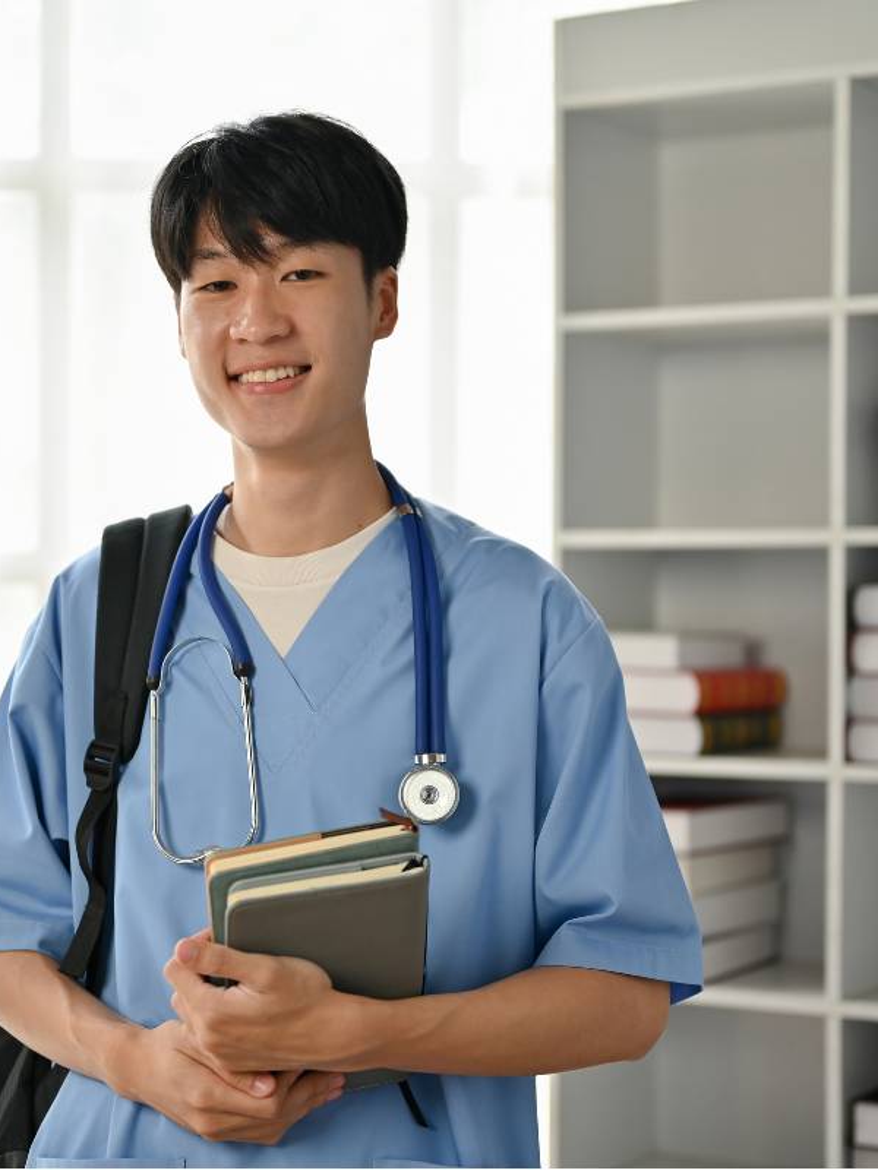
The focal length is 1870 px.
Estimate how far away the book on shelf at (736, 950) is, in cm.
288.5
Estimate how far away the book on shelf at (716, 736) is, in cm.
284.8
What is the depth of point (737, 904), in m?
2.88
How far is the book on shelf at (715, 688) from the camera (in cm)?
284.8
